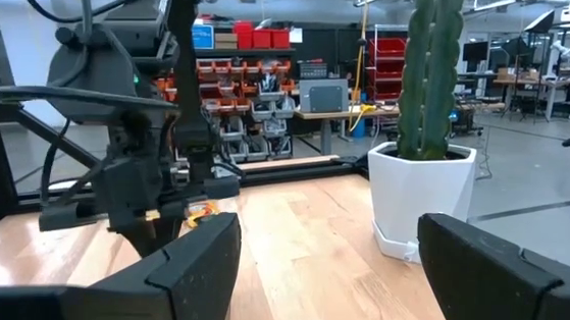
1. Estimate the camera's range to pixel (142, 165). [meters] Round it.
0.27 meters
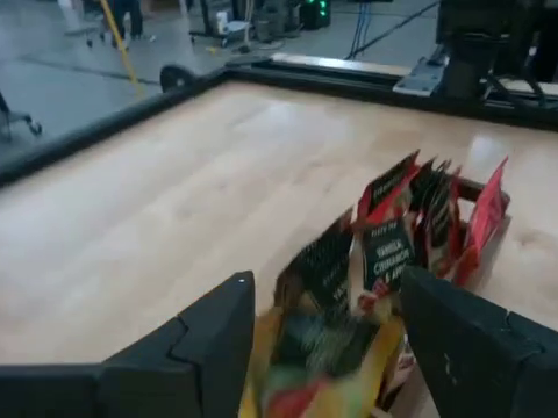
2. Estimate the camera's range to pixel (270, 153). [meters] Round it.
0.42 meters
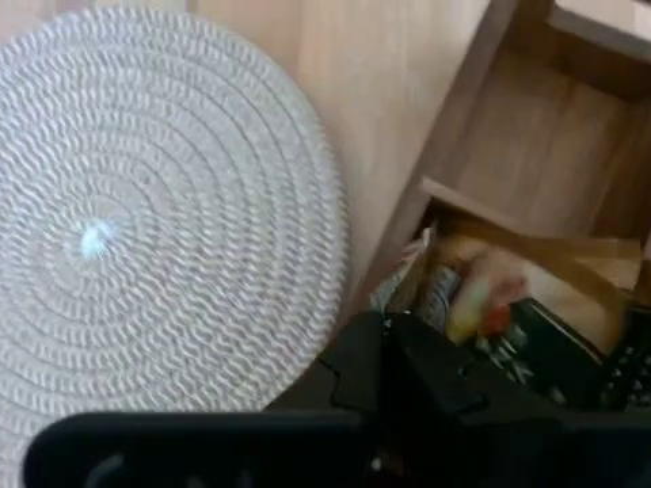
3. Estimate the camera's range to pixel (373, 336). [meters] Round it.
0.08 meters
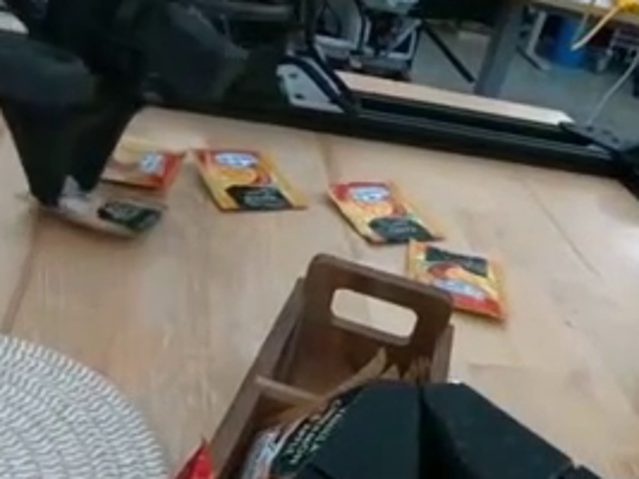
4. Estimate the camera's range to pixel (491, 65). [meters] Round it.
2.55 meters
